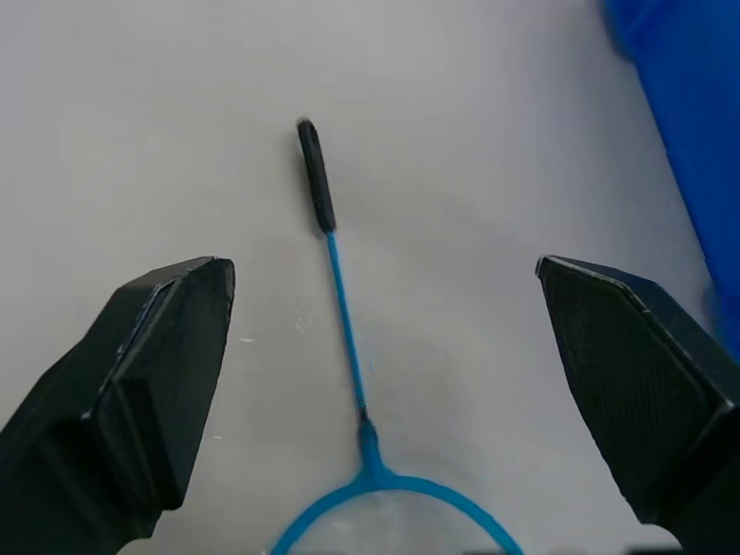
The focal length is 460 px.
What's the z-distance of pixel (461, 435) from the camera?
Roughly 12.7 centimeters.

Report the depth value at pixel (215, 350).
It's about 8.6 centimeters away.

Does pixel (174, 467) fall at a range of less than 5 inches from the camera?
Yes.

